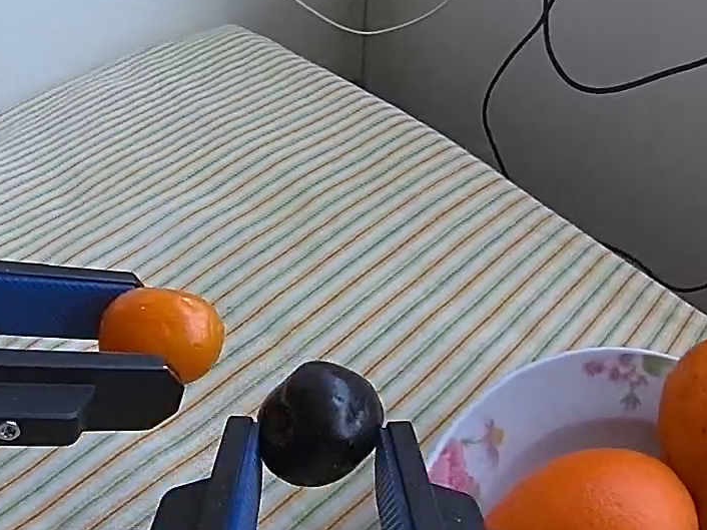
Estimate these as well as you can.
The flowered white plate @ <594, 398> reaches the tiny orange fruit @ <148, 321> after moving, by the camera's directions, 14 cm left, 4 cm up and 8 cm back.
the location of the tiny orange fruit @ <148, 321> relative to the dark round fruit @ <320, 420>, in camera left/right, up/down, forward/back: 4 cm left, 2 cm up and 2 cm forward
